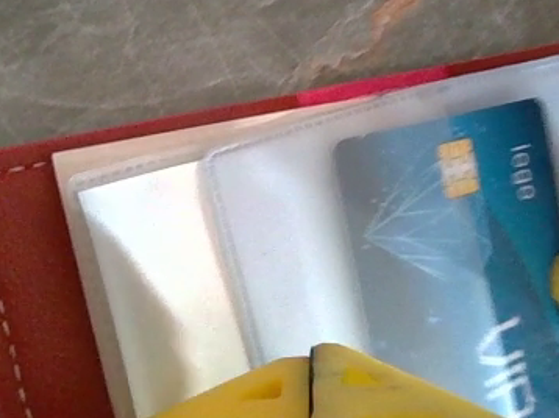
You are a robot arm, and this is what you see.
Q: Tell me the along-axis distance from the gripper's tips to the blue credit card near (478, 262). Use centimeters.
A: 3.3 cm
Q: How far apart sideways are the gripper tips and the blue credit card near (478, 262), and in what direction in centimeters?
A: right 3.1 cm
